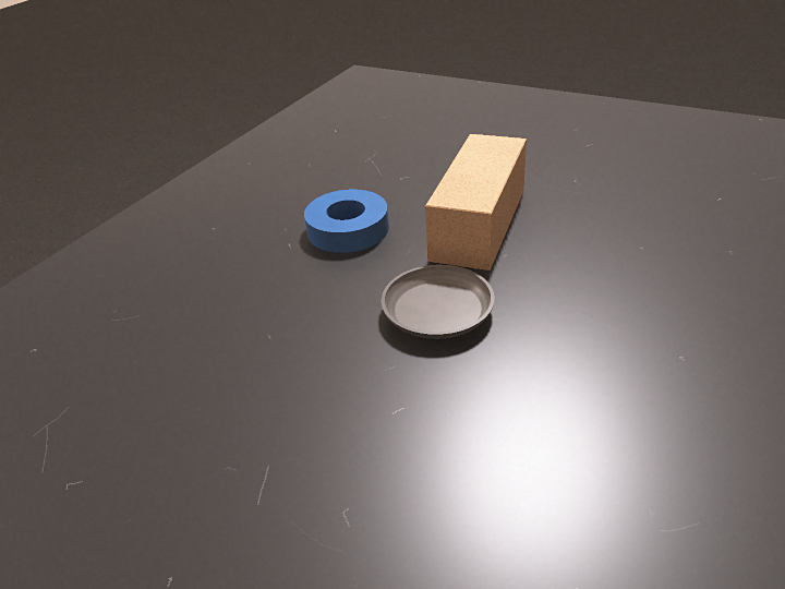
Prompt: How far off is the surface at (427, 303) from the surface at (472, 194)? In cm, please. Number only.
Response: 8.9

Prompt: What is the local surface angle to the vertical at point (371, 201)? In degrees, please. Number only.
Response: 90

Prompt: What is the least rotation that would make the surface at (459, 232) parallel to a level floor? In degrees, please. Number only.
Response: 90

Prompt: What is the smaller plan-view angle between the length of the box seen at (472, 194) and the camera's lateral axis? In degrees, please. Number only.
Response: 70

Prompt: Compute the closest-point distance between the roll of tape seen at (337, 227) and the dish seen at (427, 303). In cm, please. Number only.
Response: 6.1

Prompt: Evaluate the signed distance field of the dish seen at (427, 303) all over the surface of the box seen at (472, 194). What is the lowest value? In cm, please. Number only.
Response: 1.7

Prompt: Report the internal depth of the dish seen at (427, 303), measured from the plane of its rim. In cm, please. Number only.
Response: 1.0

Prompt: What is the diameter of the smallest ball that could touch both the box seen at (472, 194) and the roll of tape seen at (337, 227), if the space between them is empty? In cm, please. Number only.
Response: 4.5

